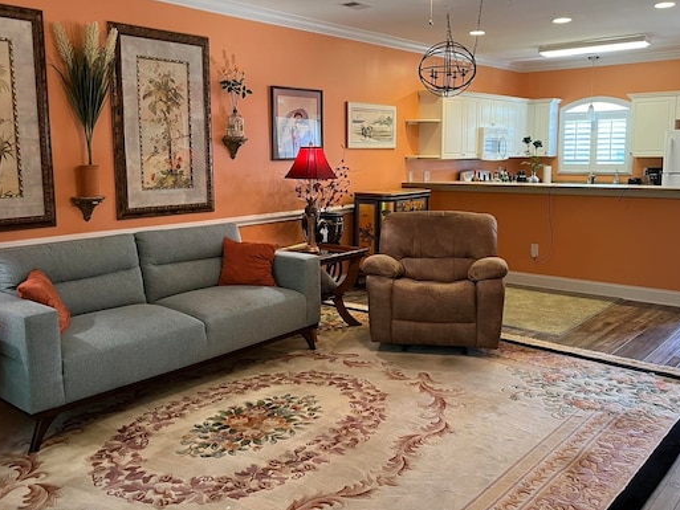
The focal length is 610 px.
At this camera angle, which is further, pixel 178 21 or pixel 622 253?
pixel 622 253

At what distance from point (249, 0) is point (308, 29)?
35.8 inches

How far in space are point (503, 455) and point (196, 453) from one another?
1441 millimetres

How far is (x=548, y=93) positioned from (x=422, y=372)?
6200mm

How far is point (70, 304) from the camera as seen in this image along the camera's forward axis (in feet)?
11.8

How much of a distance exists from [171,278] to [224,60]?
1951 millimetres

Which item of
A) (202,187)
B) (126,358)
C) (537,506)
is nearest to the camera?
(537,506)

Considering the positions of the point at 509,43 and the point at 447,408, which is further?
the point at 509,43

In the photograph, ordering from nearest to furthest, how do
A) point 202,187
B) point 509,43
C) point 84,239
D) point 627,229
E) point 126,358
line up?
point 126,358, point 84,239, point 202,187, point 627,229, point 509,43

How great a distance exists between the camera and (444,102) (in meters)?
7.06

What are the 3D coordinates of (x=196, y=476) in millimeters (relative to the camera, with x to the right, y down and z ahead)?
(-632, 975, 2733)

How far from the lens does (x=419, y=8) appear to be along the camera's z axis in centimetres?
522

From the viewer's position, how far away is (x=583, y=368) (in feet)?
13.3

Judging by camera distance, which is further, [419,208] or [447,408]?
[419,208]

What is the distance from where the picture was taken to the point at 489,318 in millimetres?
4157

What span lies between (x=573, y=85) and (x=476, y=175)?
1926 millimetres

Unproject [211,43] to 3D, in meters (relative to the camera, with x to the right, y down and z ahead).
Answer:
(-1.04, -1.71, 4.87)

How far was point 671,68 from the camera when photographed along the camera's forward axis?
7.62 metres

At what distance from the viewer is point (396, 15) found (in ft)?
18.0

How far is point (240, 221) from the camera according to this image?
5270 millimetres

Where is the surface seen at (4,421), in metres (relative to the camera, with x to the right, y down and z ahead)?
(-1.80, 0.89, 3.29)

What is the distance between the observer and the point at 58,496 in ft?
8.45

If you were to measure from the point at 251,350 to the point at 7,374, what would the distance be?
144 centimetres
